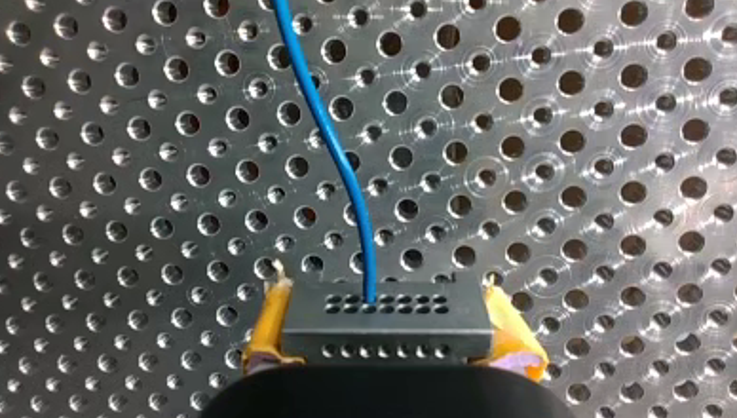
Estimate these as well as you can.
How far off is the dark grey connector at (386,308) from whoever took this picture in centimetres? I'd say 12.0 cm.
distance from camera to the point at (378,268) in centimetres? About 22.5 cm from the camera.
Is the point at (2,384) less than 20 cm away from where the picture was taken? nope
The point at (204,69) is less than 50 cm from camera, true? yep
